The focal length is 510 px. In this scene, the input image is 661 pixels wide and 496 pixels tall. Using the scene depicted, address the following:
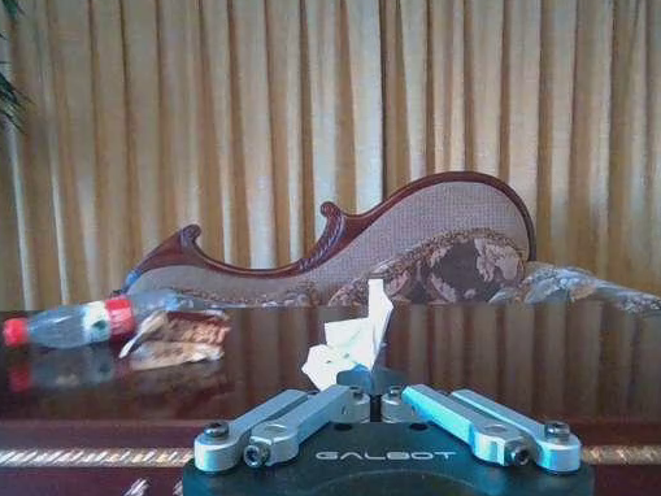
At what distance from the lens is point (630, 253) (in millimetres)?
2544

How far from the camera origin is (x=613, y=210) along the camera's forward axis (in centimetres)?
250.9

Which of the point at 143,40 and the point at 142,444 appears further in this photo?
the point at 143,40

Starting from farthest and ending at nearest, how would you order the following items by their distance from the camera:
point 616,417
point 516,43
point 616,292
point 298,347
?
point 516,43 > point 616,292 > point 298,347 > point 616,417

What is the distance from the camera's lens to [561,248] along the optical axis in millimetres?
2544

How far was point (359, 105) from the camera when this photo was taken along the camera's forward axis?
2.494m

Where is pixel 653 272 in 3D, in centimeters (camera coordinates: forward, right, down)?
(252.8, 164.9, 12.2)

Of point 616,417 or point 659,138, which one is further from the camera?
point 659,138

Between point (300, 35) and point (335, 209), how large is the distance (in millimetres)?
996

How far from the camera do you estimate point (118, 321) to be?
0.671 m

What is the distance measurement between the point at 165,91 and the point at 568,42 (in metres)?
1.986

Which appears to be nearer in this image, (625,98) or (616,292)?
(616,292)

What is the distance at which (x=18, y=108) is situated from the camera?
8.428 ft

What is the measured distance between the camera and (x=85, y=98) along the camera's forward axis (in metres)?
2.566

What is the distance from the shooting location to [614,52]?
2.452 m

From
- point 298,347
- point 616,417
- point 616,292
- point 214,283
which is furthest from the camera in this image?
point 214,283

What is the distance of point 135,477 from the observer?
451 mm

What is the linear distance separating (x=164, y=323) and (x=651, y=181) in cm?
267.2

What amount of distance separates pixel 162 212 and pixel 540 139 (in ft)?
6.349

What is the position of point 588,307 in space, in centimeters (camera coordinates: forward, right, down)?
(80.2, 41.6, 9.5)

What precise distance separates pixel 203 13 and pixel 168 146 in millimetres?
663

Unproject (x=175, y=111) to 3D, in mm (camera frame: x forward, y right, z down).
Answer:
(2552, -763, -679)

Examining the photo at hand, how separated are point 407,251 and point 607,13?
1682 millimetres
